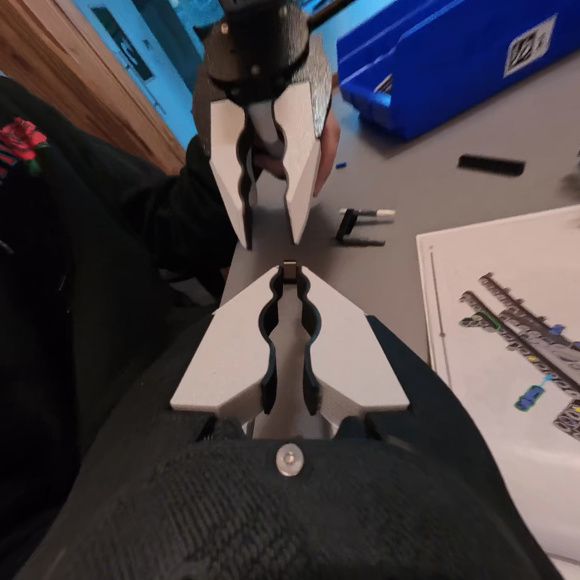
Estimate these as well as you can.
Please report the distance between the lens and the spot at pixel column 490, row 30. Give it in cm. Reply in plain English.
The estimated depth of the spot at pixel column 490, row 30 from the camera is 23.5 centimetres.
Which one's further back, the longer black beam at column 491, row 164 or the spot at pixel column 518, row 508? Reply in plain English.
Comparing the longer black beam at column 491, row 164 with the spot at pixel column 518, row 508, the object at greater depth is the longer black beam at column 491, row 164.
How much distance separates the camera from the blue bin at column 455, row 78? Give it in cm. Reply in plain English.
The camera sees the blue bin at column 455, row 78 at a depth of 26.1 centimetres.
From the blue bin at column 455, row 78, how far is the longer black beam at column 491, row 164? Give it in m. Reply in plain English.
The real-world distance between the blue bin at column 455, row 78 and the longer black beam at column 491, row 164 is approximately 0.123 metres.
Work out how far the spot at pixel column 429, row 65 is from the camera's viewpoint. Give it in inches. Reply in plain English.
The range from the camera to the spot at pixel column 429, row 65 is 9.7 inches.
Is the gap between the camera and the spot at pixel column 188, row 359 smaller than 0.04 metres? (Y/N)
N
